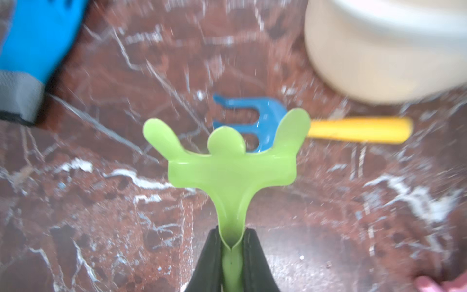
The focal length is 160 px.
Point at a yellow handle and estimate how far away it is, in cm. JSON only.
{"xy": [373, 129], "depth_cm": 17.3}
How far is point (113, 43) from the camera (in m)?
0.24
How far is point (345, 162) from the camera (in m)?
0.19
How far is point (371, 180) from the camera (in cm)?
18.7
